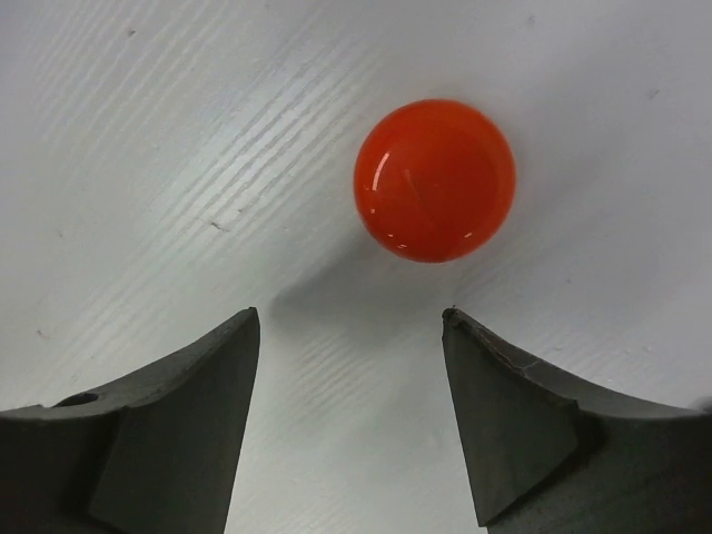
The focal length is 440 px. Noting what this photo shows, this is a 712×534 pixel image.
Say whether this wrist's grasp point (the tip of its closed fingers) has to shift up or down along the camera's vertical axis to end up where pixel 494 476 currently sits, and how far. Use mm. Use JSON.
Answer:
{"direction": "down", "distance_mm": 30}

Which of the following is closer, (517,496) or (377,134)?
(517,496)

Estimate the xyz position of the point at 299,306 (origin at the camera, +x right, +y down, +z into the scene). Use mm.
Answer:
(-21, 14, 159)

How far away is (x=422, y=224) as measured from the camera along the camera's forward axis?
0.130m

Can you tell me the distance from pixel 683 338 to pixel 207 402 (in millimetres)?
155

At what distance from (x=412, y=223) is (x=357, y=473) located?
10.8 centimetres

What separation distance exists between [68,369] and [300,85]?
0.148 meters

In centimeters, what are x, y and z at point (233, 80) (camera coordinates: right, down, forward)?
(-4.0, -6.2, 14.2)

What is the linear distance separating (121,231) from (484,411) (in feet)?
0.453

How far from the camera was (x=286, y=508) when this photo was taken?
184 mm

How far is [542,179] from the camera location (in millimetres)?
140

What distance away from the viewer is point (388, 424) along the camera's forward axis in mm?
168

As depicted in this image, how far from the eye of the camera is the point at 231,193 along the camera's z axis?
151mm

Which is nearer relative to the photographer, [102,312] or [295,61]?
[295,61]

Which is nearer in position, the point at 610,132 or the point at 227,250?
the point at 610,132

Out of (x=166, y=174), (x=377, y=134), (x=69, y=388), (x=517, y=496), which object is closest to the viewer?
(x=517, y=496)

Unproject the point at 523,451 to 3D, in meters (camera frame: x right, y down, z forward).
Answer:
(0.031, 0.034, 0.081)

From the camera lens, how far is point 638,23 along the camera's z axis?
0.126m

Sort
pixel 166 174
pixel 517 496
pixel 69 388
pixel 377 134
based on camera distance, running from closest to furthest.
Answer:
1. pixel 517 496
2. pixel 377 134
3. pixel 166 174
4. pixel 69 388

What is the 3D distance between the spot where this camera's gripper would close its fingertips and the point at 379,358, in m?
0.023

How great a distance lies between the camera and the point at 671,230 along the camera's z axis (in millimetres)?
140

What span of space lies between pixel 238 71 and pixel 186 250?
0.213ft

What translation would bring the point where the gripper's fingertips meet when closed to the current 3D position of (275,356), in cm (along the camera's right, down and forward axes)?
(-2.9, 1.7, 1.6)

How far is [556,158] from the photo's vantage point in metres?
0.138

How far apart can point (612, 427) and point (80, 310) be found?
182 mm

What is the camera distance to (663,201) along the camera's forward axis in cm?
13.8

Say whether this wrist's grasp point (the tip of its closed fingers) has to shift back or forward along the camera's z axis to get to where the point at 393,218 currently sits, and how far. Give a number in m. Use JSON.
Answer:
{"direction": "back", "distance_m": 0.019}
